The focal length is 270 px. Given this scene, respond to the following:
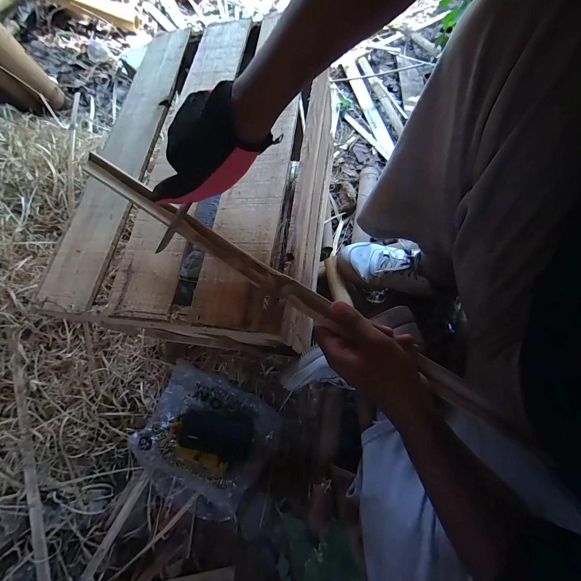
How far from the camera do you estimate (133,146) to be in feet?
1.492

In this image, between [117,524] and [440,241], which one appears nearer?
[440,241]

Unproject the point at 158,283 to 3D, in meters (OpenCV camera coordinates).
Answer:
(-0.175, -0.009, 0.356)

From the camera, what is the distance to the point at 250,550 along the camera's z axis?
55.3 centimetres

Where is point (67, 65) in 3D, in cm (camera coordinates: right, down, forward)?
(-91.2, -91.7, 110.2)

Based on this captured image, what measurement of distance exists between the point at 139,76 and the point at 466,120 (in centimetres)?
58.0

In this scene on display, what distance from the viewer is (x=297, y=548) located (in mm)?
515

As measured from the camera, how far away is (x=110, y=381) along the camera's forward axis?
2.213 ft

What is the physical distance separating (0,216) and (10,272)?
0.627 ft

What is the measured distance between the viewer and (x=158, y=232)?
379 millimetres

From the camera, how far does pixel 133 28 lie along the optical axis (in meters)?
1.140

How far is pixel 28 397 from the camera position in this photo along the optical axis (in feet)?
2.095

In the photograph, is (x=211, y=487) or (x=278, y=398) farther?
(x=278, y=398)

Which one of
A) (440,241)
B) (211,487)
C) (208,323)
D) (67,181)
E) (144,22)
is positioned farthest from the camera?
(144,22)

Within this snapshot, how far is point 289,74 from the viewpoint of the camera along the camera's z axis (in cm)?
26.4

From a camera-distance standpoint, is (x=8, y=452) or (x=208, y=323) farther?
(x=8, y=452)

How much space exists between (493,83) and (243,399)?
0.657m

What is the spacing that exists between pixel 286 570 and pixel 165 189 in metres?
0.691

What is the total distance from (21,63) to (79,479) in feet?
4.156

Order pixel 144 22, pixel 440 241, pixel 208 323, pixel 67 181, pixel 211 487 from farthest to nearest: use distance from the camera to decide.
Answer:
pixel 144 22, pixel 67 181, pixel 211 487, pixel 440 241, pixel 208 323

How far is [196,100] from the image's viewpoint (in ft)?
0.950

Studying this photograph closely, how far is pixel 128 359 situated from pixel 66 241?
365 mm

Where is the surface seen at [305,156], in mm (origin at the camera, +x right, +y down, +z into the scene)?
(22, -197, 397)
